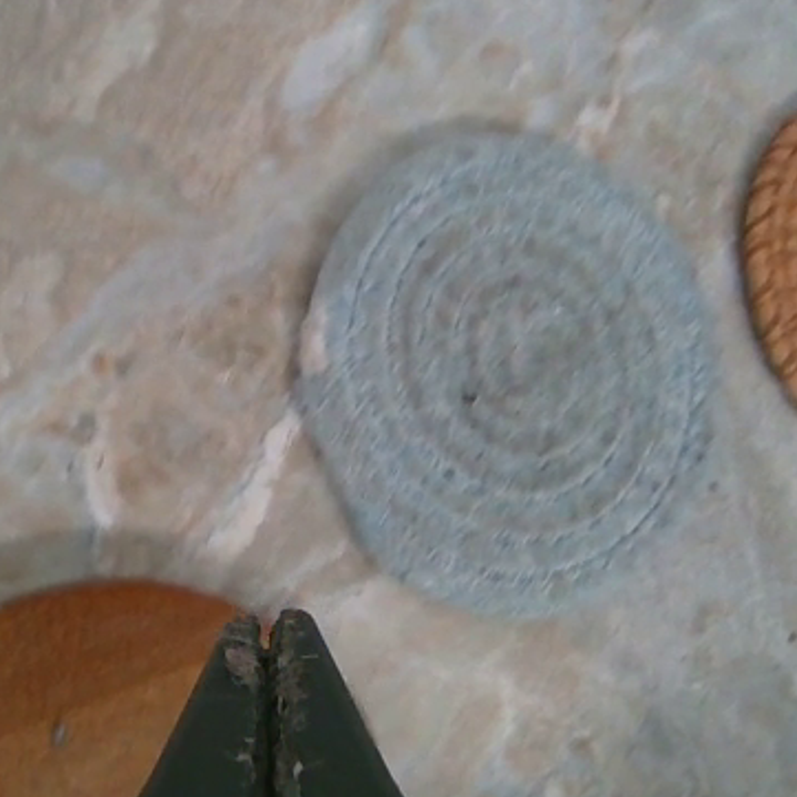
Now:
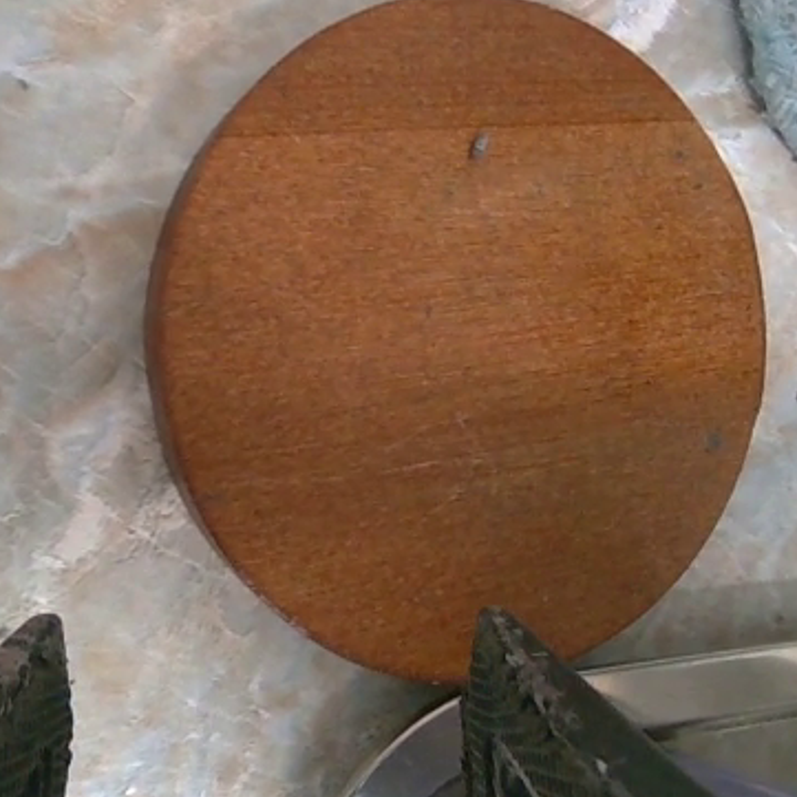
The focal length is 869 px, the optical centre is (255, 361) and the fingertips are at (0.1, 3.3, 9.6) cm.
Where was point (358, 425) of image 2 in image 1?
out of view
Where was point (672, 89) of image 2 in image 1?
[250, 612]
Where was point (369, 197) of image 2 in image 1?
out of view
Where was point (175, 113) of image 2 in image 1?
out of view
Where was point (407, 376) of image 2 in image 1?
out of view
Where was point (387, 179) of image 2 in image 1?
out of view
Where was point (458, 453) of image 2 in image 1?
out of view
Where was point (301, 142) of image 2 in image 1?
out of view
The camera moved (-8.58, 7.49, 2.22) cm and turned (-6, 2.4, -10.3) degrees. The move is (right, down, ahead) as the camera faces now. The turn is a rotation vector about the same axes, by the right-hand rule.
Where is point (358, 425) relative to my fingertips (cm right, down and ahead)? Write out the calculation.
Same point in image 1: out of view, so can't triangulate
Estimated depth ≈ 12.9 cm
Right of the camera = (x − centre x) × depth / focal length = (358 − 255) × 12.9 / 869 = 1.5 cm
Down from the camera = (y − centre y) × depth / focal length = (425 − 361) × 12.9 / 869 = 1.0 cm
From the fingertips = (right, down, depth) − fingertips = (1.5, 1.0, 12.9) − (0.1, 3.3, 9.6) = (1.4, -2.3, 3.3) cm
Between the fingers? no
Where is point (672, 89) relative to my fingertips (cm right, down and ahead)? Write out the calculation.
Same point in image 1: (250, 612)
Lens distortion: small
With the camera's turn undone = (250, 612) rotated by (6, -2.4, 10.3) degrees = (178, 509)
Shift in x = 178 − 672 = -494 px
Pixels from centre = 178 − 255 = -77 px
Depth = (focal length × move right − pixels from centre × move ahead) / shift = (869 × (-8.58) − (-77) × 2.22) / (-494) = (-7456.02 − (-170.94)) / (-494) = -7285.08 / (-494) = 14.7 cm
Right of the camera = (x − centre x) × depth / focal length = (672 − 255) × 14.7 / 869 = 7.1 cm
Down from the camera = (y − centre y) × depth / focal length = (89 − 361) × 14.7 / 869 = -4.6 cm
From the fingertips = (right, down, depth) − fingertips = (7.1, -4.6, 14.7) − (0.1, 3.3, 9.6) = (7.0, -7.9, 5.1) cm
Between the fingers? no
